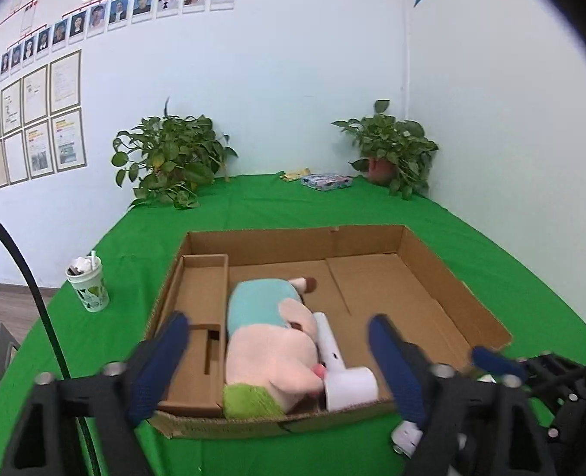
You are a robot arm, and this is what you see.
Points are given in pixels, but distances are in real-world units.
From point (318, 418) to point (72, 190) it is 152.7 centimeters.
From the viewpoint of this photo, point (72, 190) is 104.6 centimeters away.
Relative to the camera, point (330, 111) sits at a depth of 112.8 centimeters.
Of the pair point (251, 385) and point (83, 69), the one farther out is point (83, 69).
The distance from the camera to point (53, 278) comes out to 122.4 centimeters.
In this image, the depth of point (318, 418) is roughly 19.7 centimeters.
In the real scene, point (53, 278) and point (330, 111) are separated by 197.0 centimeters, point to point.
